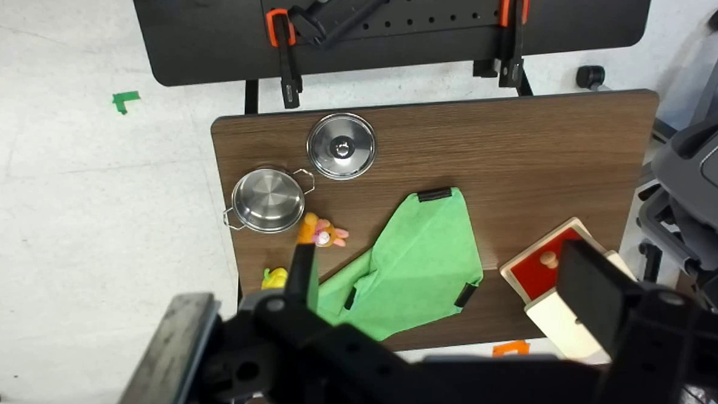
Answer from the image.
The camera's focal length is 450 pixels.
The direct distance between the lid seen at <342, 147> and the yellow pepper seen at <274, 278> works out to 24 centimeters.
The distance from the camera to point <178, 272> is 153 centimeters.
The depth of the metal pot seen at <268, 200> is 68 centimeters.
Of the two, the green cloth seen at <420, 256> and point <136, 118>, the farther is point <136, 118>.
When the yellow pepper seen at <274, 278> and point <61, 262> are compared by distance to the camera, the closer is the yellow pepper seen at <274, 278>.
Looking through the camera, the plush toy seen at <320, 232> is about 69 centimeters away.
